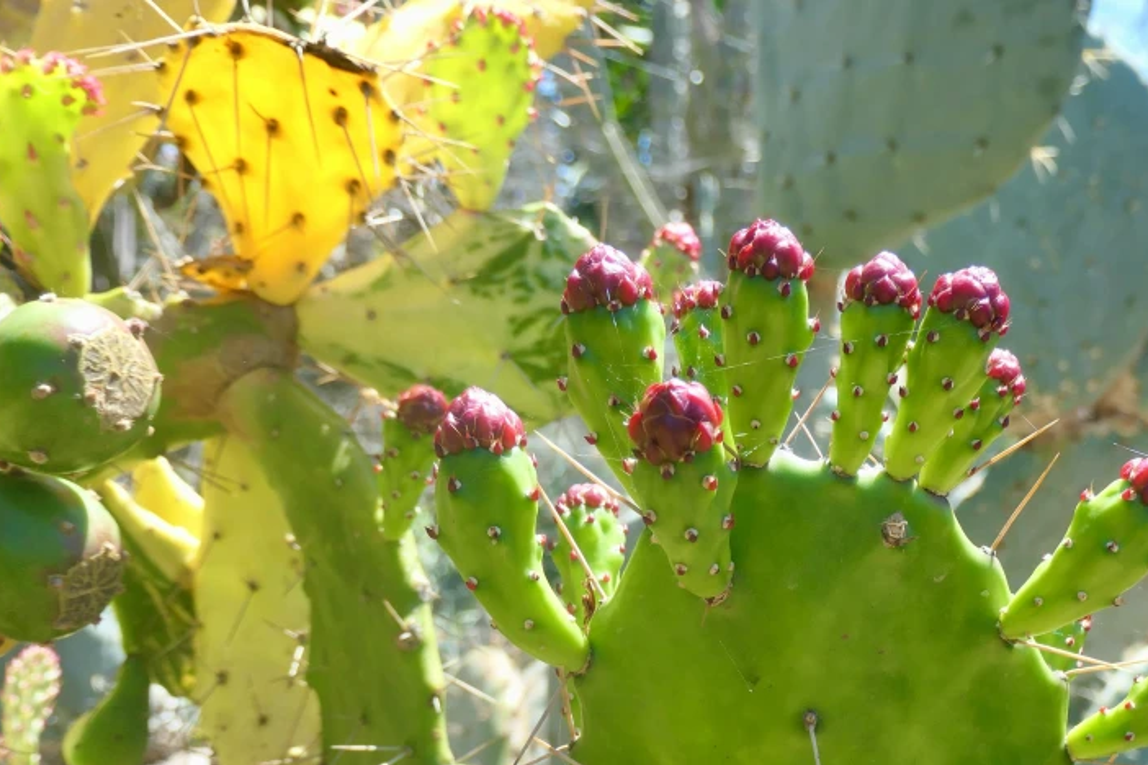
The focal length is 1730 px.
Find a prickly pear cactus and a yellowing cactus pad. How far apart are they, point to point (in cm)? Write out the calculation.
Prickly pear cactus: pixel (1081, 234), depth ~ 104.4 cm
Yellowing cactus pad: pixel (282, 149), depth ~ 57.7 cm
Gap across the image ~ 39.3 cm
Depth gap = 104.4 - 57.7 = 46.7 cm
Distance = sqrt(gap across the image**2 + depth gap**2) = sqrt(39.3**2 + 46.7**2) = 61.0 cm
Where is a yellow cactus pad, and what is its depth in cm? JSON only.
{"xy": [252, 626], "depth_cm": 63.6}
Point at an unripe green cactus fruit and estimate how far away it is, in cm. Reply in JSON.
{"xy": [36, 162], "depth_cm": 55.1}
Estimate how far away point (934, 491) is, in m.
0.44
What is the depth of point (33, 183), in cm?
55.5
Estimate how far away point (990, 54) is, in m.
0.90
